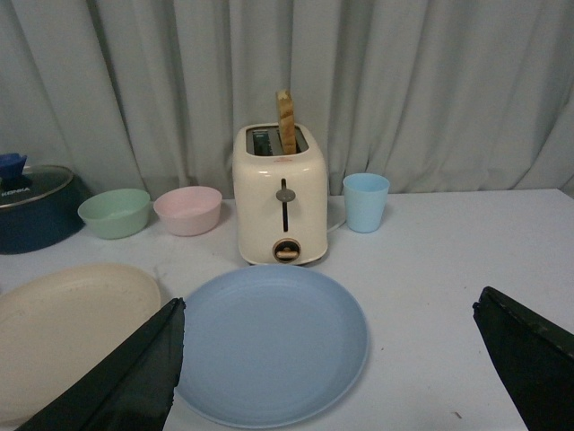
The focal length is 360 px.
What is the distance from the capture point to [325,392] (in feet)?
1.158

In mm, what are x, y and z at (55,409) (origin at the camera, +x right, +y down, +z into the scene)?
(-41, 33, 62)

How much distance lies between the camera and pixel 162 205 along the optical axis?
0.653 meters

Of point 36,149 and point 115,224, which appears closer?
point 115,224

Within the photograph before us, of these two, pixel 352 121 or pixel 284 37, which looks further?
pixel 352 121

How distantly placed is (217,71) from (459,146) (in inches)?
18.25

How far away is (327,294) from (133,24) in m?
0.496

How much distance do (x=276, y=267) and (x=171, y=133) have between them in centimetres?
31.7

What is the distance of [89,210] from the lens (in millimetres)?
637

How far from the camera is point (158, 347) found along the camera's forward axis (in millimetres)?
82

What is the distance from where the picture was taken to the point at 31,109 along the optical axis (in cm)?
60.5

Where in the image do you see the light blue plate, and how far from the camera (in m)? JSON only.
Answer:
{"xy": [268, 345], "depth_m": 0.408}

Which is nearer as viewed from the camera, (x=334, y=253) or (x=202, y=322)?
(x=202, y=322)

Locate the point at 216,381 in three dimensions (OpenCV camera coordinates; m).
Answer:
(-0.074, 0.167, 0.369)

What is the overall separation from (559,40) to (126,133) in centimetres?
74.9

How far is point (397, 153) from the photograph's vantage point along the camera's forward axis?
2.218 ft

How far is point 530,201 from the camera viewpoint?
0.703 meters

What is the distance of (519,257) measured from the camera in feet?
1.801
